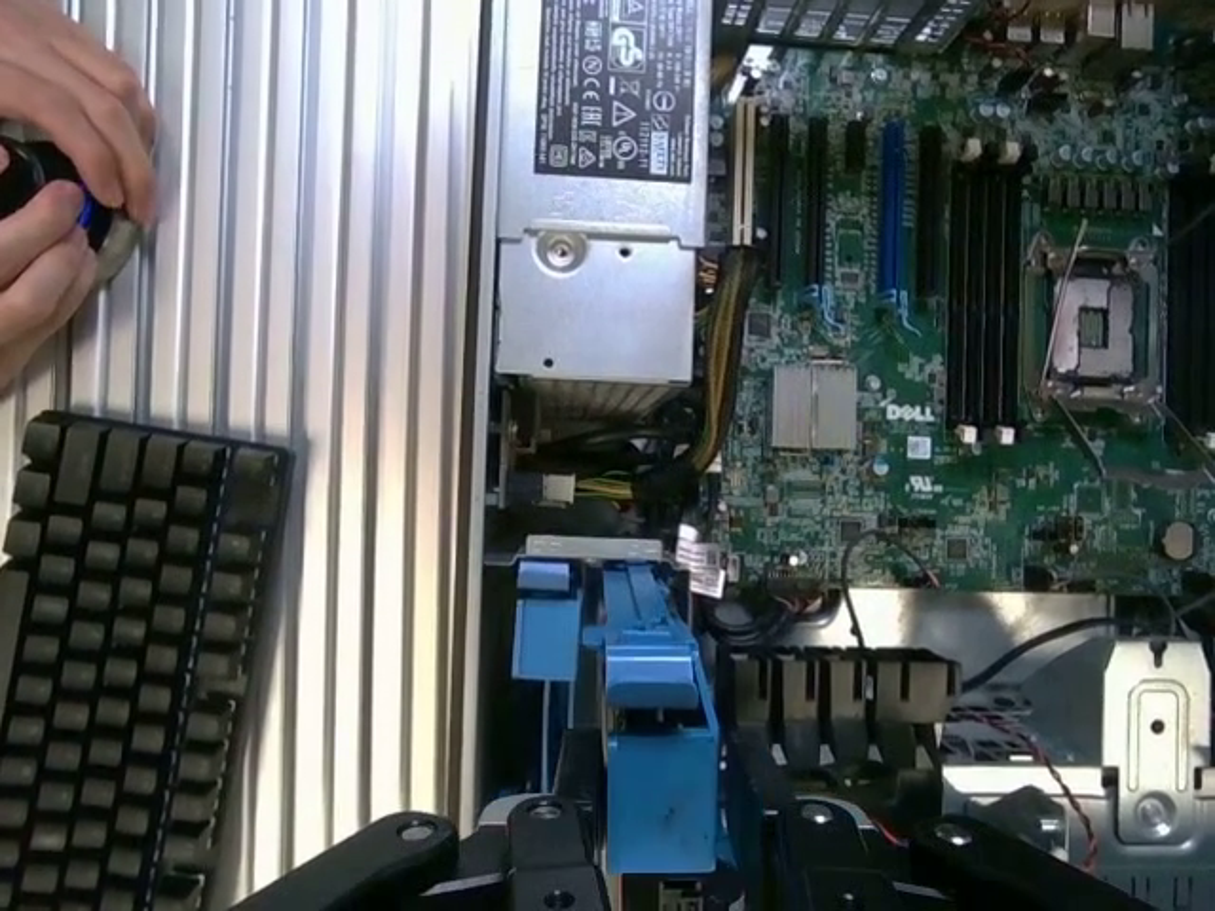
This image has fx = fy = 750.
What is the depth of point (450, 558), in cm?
39.6
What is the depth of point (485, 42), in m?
0.232
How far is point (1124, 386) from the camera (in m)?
0.392
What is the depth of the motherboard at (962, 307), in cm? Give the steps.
True span ≈ 28.6 cm
Edges: (962, 48), (962, 589)
Span in pixels = 589 - 48 = 541 px
Depth = focal length * true span / span in pixels = 750 * 28.6 / 541 = 39.6 cm
